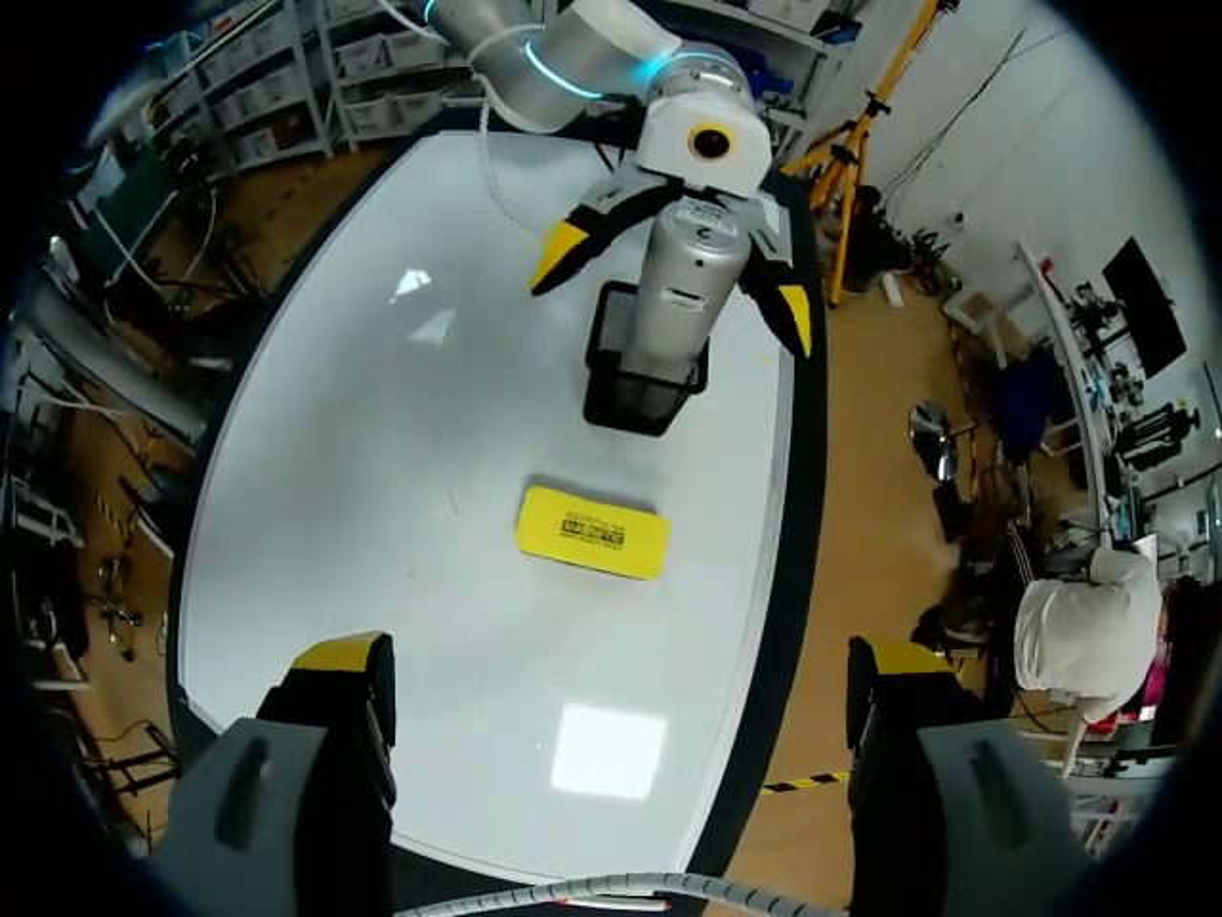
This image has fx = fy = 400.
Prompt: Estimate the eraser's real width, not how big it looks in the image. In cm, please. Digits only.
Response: 4.7

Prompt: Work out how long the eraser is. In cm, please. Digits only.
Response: 11.1

